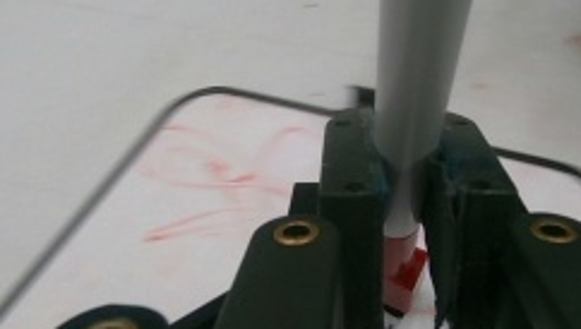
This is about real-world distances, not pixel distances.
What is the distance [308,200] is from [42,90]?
18.8cm

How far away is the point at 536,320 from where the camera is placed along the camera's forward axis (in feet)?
0.20

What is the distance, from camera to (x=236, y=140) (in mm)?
193

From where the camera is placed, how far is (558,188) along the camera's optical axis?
5.94 inches

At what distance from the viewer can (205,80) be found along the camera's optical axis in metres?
0.22

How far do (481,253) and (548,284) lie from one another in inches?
0.70

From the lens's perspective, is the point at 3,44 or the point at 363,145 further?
the point at 3,44

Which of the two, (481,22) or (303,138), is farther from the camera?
(481,22)

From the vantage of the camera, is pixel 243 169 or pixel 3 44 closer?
pixel 243 169

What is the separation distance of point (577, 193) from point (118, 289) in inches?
5.59

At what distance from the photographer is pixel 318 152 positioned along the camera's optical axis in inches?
7.10

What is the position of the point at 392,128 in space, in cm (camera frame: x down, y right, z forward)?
(-0.6, 1.7, 8.6)

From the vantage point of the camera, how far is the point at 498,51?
0.651 ft

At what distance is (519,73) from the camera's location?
0.19 metres

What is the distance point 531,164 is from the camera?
0.16 metres

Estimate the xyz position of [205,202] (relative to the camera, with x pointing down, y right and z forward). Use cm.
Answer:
(1.3, -2.7, 17.7)

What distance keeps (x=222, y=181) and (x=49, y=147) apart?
0.08 m
